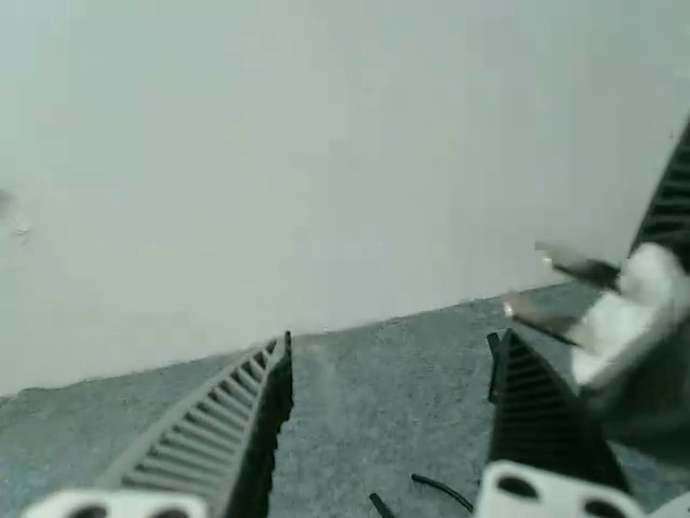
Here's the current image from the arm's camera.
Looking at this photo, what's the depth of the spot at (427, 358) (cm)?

44.8 cm.

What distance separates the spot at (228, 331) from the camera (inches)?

21.0 in.

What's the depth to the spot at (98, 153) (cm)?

46.4 cm.

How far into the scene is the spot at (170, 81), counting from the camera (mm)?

443 mm.

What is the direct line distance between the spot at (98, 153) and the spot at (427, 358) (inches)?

14.4 in.

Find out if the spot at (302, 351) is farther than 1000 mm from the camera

No.

